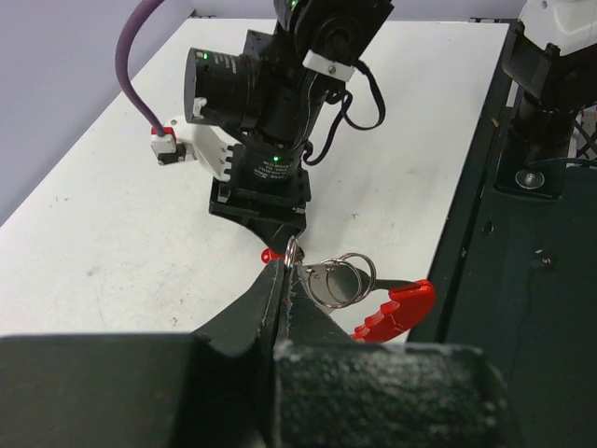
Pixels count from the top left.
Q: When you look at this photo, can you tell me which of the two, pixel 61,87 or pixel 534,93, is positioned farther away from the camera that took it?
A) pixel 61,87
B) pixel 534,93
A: A
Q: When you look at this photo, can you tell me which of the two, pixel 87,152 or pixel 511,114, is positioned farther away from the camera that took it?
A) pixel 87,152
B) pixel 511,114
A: A
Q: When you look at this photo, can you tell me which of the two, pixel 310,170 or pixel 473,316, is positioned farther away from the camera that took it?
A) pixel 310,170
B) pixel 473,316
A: A
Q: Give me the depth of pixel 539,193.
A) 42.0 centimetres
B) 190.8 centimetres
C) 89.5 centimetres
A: A
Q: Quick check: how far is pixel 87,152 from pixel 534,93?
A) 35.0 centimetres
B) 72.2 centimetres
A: B
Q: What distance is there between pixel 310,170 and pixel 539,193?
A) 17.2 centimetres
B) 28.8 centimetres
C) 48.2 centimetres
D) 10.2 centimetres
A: B
